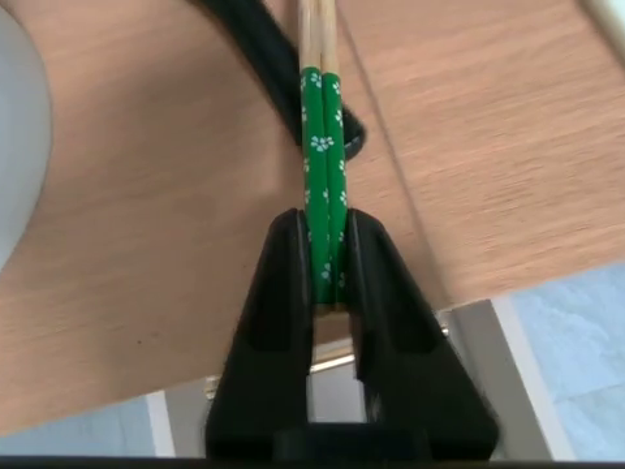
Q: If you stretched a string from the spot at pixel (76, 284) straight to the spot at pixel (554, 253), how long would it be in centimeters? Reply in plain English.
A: The spot at pixel (554, 253) lies at a distance from the spot at pixel (76, 284) of about 17.7 cm.
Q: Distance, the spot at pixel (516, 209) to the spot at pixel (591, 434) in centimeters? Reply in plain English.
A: The distance from the spot at pixel (516, 209) to the spot at pixel (591, 434) is 89.9 cm.
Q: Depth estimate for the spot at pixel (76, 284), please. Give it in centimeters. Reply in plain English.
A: From where the picture was taken, the spot at pixel (76, 284) is about 15.6 cm away.
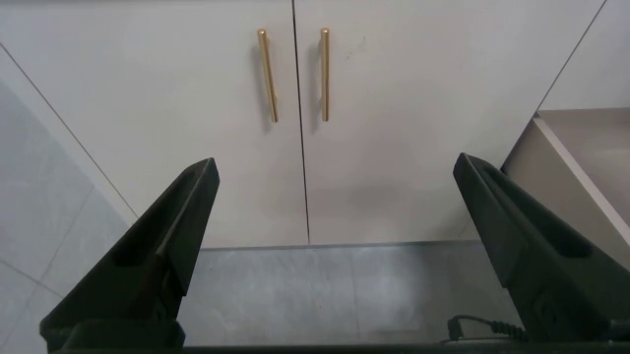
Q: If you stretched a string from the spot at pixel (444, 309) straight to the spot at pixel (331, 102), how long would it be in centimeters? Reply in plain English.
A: The spot at pixel (331, 102) lies at a distance from the spot at pixel (444, 309) of about 66.6 cm.
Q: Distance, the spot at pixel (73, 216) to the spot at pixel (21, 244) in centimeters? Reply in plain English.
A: The distance from the spot at pixel (73, 216) to the spot at pixel (21, 244) is 10.2 cm.
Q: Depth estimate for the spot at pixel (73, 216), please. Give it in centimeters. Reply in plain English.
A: From where the picture was taken, the spot at pixel (73, 216) is about 59.4 cm away.
